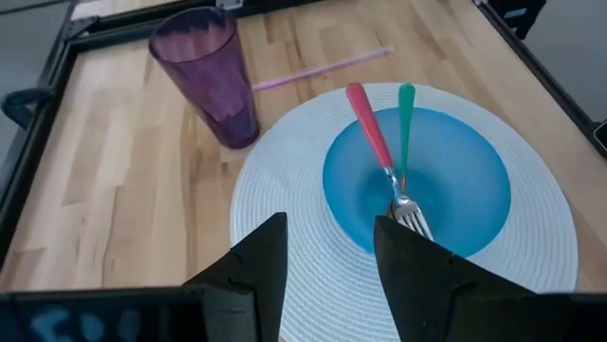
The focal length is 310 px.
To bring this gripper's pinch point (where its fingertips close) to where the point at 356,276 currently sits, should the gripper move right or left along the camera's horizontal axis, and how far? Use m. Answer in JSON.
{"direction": "right", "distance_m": 0.041}

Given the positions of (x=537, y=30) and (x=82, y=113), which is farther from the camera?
(x=537, y=30)

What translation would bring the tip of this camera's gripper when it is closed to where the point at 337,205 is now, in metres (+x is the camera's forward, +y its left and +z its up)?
(0.191, -0.020, -0.012)

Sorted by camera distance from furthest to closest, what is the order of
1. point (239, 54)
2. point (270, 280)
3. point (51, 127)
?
point (51, 127) → point (239, 54) → point (270, 280)

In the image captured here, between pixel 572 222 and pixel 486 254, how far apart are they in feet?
0.325

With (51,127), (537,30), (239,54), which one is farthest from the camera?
(537,30)

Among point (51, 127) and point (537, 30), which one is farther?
point (537, 30)

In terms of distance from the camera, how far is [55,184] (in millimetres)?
420

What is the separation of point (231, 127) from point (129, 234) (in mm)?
179

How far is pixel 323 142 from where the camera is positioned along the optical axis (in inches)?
15.93

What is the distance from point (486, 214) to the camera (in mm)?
283

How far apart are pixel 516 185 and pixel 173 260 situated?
39.8cm

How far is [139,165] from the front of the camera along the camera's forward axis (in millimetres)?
422

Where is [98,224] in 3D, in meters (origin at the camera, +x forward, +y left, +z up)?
(0.381, 0.261, -0.064)

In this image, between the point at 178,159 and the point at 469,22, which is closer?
the point at 178,159

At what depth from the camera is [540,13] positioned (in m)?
0.673

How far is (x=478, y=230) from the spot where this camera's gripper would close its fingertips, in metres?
0.226

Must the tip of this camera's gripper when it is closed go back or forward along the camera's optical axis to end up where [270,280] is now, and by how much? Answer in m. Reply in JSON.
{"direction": "back", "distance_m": 0.035}

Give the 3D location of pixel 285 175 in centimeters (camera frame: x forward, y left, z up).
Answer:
(38.6, 2.7, -0.2)

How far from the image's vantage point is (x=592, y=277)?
0.950ft

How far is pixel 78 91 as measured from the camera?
519 mm

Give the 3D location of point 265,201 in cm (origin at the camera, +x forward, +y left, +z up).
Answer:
(37.0, 4.9, -3.4)

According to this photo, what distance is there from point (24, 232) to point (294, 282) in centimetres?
35.6

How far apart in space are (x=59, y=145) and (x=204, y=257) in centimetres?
31.3

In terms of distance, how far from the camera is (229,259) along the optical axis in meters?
0.071

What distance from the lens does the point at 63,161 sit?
44.1 centimetres

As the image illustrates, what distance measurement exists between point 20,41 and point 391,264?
3095mm
